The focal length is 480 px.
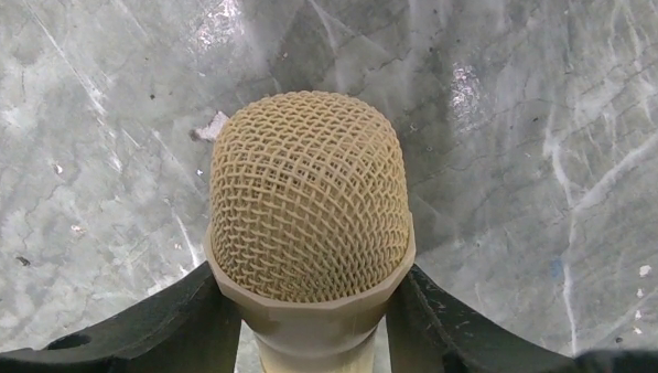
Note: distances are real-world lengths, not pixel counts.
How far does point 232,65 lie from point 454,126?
5.9 cm

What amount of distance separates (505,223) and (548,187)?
16 millimetres

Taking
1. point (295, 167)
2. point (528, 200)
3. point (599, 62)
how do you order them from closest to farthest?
point (295, 167) < point (599, 62) < point (528, 200)

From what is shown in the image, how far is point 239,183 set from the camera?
0.295 feet

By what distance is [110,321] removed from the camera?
8.8 cm

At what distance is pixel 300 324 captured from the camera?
0.100 m

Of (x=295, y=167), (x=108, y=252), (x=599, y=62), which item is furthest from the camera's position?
(x=108, y=252)

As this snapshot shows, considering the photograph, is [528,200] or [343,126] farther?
[528,200]

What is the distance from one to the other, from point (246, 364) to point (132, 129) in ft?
0.343

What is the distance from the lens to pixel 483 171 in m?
0.131

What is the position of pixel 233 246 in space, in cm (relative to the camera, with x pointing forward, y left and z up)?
(9.5, 1.9, -1.2)

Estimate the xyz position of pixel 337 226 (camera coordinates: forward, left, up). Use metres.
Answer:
(0.088, -0.002, -0.008)

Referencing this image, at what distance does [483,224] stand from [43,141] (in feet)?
0.426

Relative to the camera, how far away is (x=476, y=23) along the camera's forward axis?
0.362 feet

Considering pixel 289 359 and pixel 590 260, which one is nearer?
pixel 289 359

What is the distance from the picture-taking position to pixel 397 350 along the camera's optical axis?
120 millimetres

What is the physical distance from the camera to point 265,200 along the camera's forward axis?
0.290 feet

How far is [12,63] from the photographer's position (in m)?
0.124

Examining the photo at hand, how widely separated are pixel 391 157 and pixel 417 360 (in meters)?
0.041

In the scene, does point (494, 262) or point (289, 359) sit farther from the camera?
point (494, 262)

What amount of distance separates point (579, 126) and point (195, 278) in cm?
10.4

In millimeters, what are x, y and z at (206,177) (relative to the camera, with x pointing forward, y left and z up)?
(139, 35, 3)

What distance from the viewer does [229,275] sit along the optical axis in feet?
0.322
